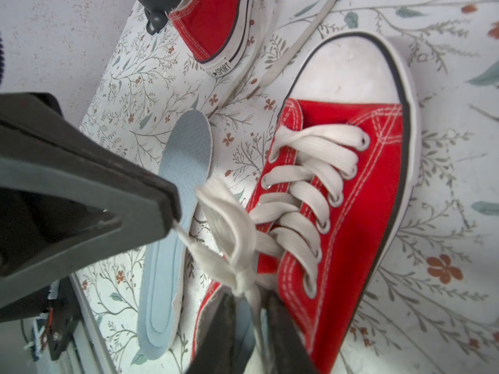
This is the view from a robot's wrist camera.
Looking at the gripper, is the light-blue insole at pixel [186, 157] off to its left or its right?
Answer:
Left, no doubt.
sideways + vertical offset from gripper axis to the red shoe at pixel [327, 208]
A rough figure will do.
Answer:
The gripper should go 4cm right and 3cm up.
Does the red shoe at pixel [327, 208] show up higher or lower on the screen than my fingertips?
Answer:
The red shoe at pixel [327, 208] is higher in the image.
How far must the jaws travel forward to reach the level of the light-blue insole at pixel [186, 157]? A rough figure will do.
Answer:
The light-blue insole at pixel [186, 157]: 17cm.
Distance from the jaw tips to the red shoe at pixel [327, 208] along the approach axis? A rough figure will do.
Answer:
About 3cm along the axis.
